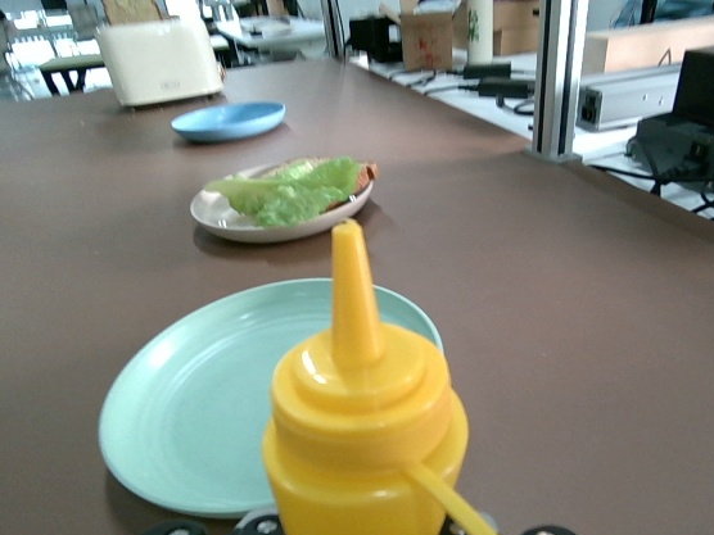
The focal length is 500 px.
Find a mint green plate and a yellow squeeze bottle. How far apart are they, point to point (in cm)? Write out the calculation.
Mint green plate: at (186, 409), depth ~ 30.0 cm
Yellow squeeze bottle: at (366, 404), depth ~ 8.6 cm
Offset across the image ~ 13.7 cm
Depth offset = 30.0 - 8.6 = 21.4 cm
Distance = sqrt(offset across the image**2 + depth offset**2) = sqrt(13.7**2 + 21.4**2) = 25.4 cm
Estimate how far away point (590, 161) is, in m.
0.628
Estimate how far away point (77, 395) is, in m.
0.331
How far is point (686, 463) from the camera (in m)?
0.251
